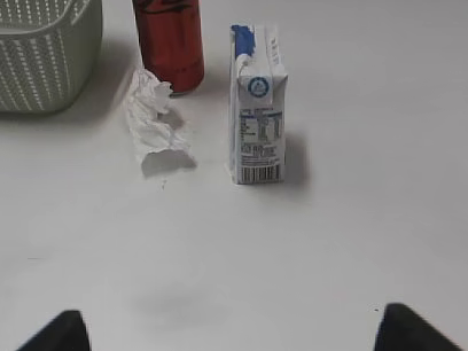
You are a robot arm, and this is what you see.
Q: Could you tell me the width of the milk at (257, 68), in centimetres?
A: 3.7
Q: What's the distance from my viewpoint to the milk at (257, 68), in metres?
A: 0.386
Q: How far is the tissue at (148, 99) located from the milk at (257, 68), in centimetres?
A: 12.7
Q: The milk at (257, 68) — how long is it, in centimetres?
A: 11.8
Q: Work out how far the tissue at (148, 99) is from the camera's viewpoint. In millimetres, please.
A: 476
